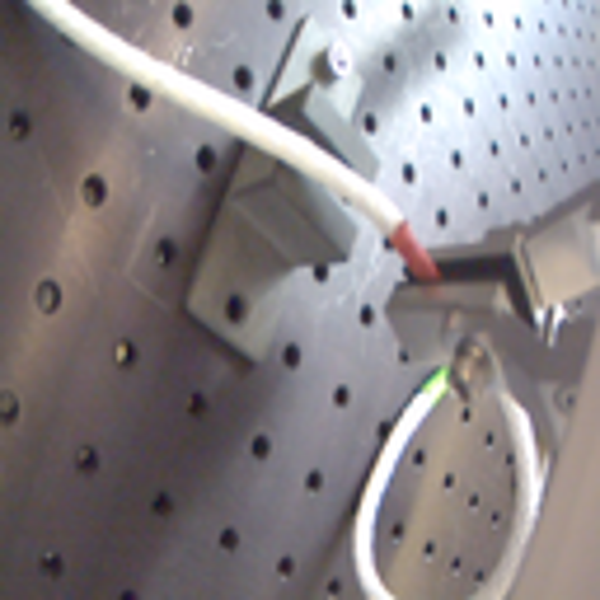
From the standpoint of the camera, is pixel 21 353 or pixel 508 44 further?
pixel 508 44

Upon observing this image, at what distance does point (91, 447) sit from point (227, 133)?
78mm

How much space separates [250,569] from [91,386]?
0.067 meters

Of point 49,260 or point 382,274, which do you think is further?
point 382,274

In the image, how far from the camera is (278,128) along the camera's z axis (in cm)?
11.5

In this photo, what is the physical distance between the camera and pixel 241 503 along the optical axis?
14.6 centimetres

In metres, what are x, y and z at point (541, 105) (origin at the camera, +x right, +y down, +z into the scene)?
(0.140, -0.088, 0.261)

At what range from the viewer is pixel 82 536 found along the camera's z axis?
0.385 feet

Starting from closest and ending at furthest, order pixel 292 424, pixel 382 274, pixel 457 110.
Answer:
pixel 292 424, pixel 382 274, pixel 457 110

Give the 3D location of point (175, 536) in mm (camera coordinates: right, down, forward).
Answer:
(-37, 51, 133)

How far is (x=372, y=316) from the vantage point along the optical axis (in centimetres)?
17.9

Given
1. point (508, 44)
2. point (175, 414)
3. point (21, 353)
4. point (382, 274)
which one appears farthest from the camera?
point (508, 44)

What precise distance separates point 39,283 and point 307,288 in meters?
0.083

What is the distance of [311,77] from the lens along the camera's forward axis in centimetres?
15.6

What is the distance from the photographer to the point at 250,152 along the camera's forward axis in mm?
139

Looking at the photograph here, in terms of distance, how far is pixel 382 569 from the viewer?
0.600 ft

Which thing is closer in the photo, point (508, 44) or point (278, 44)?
point (278, 44)

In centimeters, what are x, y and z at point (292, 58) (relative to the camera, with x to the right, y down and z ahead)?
(-0.4, -5.9, 15.1)

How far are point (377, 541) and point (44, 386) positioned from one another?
12.8 centimetres

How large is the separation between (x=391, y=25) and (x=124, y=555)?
17.1 cm

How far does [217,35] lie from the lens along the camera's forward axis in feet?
0.458

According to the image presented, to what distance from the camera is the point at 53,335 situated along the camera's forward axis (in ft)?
0.373

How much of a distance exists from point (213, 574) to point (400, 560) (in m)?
0.085
